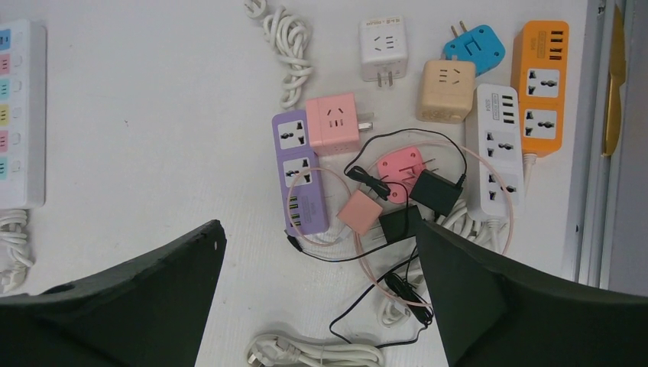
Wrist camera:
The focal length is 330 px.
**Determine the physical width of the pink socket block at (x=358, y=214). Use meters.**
0.039 m

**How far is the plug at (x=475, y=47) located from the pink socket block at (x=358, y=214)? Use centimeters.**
25.5 cm

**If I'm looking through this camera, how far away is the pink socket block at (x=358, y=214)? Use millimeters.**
388 mm

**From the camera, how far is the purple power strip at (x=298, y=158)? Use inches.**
16.3 in

